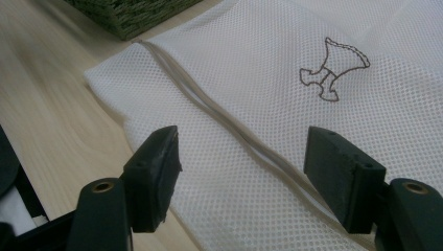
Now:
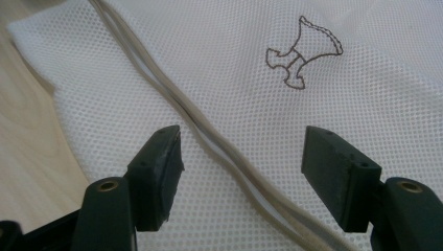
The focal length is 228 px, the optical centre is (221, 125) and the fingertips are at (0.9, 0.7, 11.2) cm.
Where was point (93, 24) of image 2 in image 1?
[148, 64]
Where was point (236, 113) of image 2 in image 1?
[280, 127]
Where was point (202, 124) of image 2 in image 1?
[251, 140]
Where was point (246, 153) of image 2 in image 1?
[293, 162]
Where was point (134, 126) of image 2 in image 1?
[192, 145]
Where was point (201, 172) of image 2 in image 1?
[255, 180]
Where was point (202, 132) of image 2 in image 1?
[252, 147]
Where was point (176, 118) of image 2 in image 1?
[227, 136]
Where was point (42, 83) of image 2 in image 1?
[113, 116]
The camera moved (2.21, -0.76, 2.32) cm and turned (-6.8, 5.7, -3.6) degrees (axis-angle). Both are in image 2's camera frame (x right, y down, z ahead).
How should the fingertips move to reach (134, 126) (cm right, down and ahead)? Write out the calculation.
Match in image 1: (192, 145)
Lens distortion: small
With the camera's turn undone = (192, 145) rotated by (6.8, -5.7, 3.6) degrees = (168, 115)
Parallax in x = 168 − 134 = 34 px
Pixels from centre = 168 − 221 = -53 px
Depth = (focal length × move right − pixels from centre × move ahead) ÷ parallax = (228 × 2.21 − (-53) × 2.32) ÷ 34 = (503.88 − (-122.96)) ÷ 34 = 626.84 ÷ 34 = 18.4 cm
Right of the camera = (x − centre x) × depth ÷ focal length = (134 − 221) × 18.4 ÷ 228 = -7.0 cm
Down from the camera = (y − centre y) × depth ÷ focal length = (126 − 125) × 18.4 ÷ 228 = 0.1 cm
Offset = (right, down, depth) − fingertips = (-7.0, 0.1, 18.4) − (0.9, 0.7, 11.2) = (-7.9, -0.6, 7.2) cm
If I closed now, would that point be between the fingertips? no
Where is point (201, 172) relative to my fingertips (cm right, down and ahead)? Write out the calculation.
Match in image 1: (255, 180)
Lens distortion: small
With the camera's turn undone = (255, 180) rotated by (6.8, -5.7, 3.6) degrees = (229, 153)
Parallax in x = 229 − 201 = 28 px
Pixels from centre = 229 − 221 = 8 px
Depth = (focal length × move right − pixels from centre × move ahead) ÷ parallax = (228 × 2.21 − 8 × 2.32) ÷ 28 = (503.88 − 18.56) ÷ 28 = 485.32 ÷ 28 = 17.3 cm
Right of the camera = (x − centre x) × depth ÷ focal length = (201 − 221) × 17.3 ÷ 228 = -1.5 cm
Down from the camera = (y − centre y) × depth ÷ focal length = (172 − 125) × 17.3 ÷ 228 = 3.6 cm
Offset = (right, down, depth) − fingertips = (-1.5, 3.6, 17.3) − (0.9, 0.7, 11.2) = (-2.4, 2.9, 6.1) cm
If I closed now, would that point be between the fingertips? no
